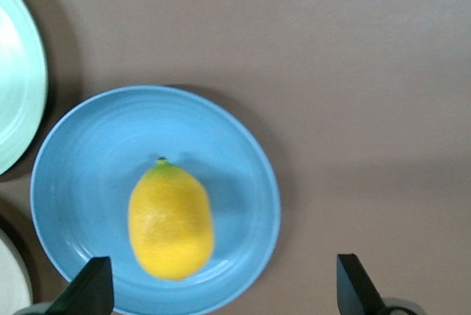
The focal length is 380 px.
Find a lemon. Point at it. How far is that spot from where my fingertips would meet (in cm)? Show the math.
Where the fingertips would meet: pixel (225, 260), depth ≈ 16.4 cm
Lemon: pixel (170, 222), depth ≈ 26.4 cm
Forward = object depth - fingertip depth = 26.4 - 16.4 = 10.0 cm
Right of the fingertips ≈ -4.4 cm
Down from the fingertips ≈ 1.1 cm
Distance = sqrt(forward^2 + right^2 + down^2) = sqrt(10.0^2 + (-4.4)^2 + 1.1^2) = 11.0 cm
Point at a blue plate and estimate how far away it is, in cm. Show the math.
Pixel: (94, 158)
Edge pixels: (49, 134), (263, 268)
Apparent size = sqrt((263 - 49)^2 + (268 - 134)^2) = 252 px
Physical size ≈ 19.6 cm
Distance = focal length * physical size / apparent size = 380 * 19.6 / 252 = 29.6 cm
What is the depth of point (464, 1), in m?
0.28
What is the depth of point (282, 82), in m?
0.30
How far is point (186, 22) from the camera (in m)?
0.30
